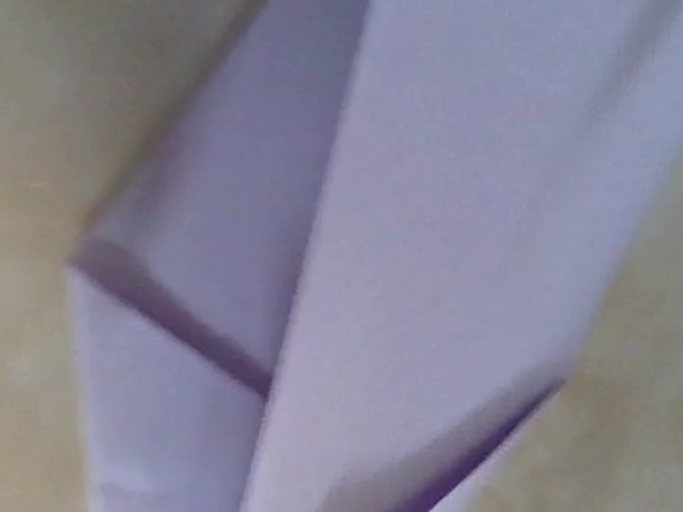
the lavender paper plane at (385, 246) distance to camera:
4.6 in.
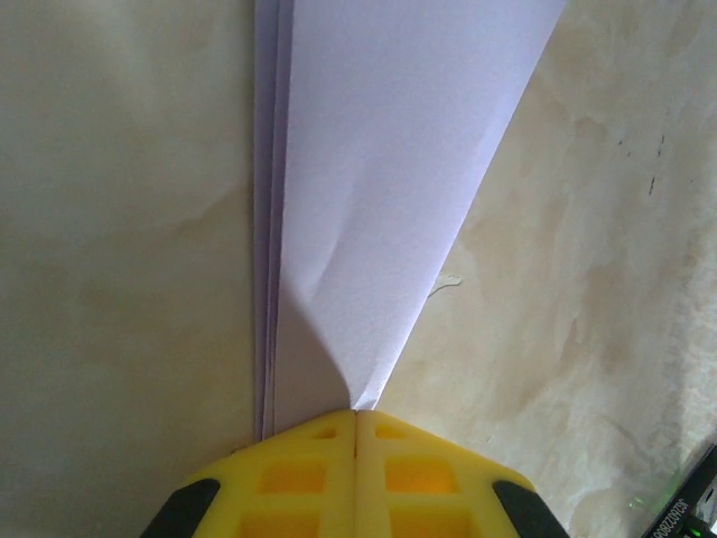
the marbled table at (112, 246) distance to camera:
2.4 in.
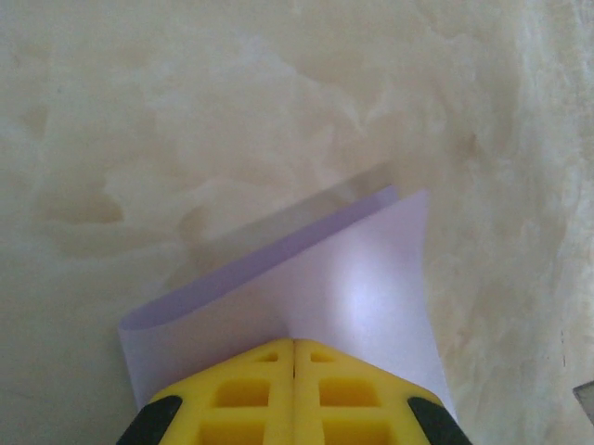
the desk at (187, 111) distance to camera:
3.3 in.
